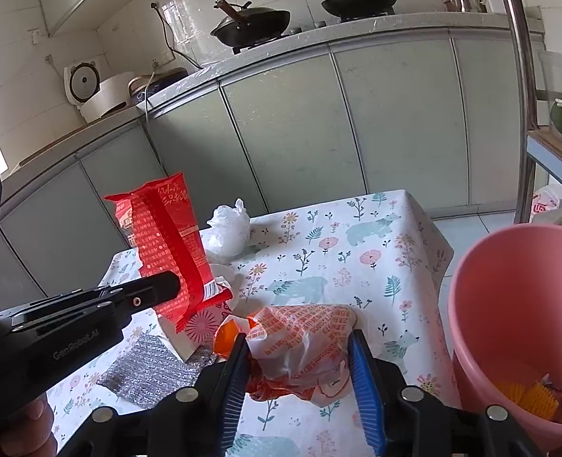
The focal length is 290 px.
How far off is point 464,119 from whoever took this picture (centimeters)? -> It's about 80.0 cm away.
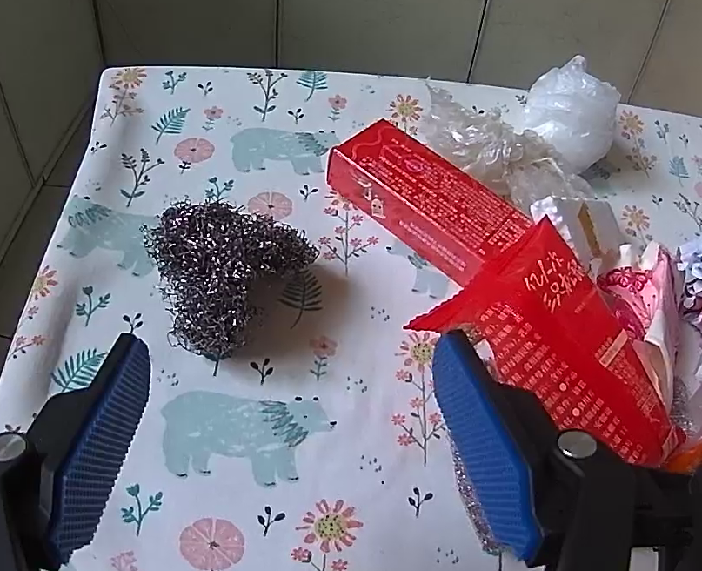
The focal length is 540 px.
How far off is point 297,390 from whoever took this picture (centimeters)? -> It's about 21.5 cm away.
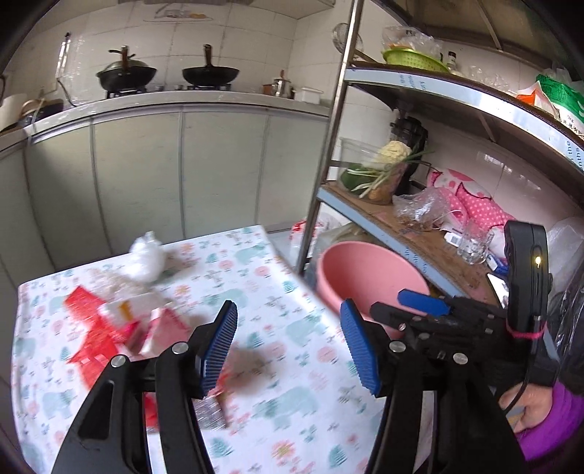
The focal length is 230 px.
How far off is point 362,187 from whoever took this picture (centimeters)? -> It's about 59.8 cm away.
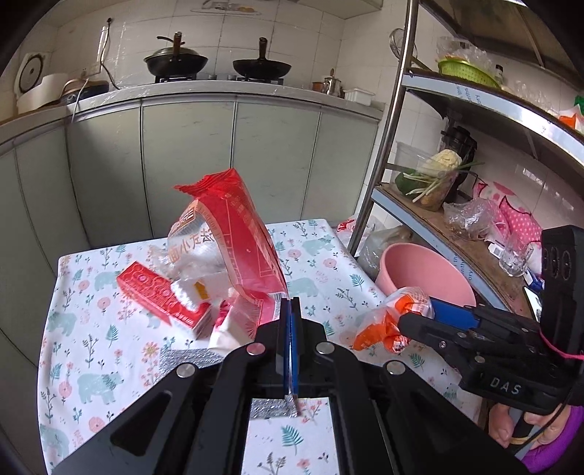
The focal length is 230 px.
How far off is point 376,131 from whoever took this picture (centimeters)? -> It's about 106.9 cm away.
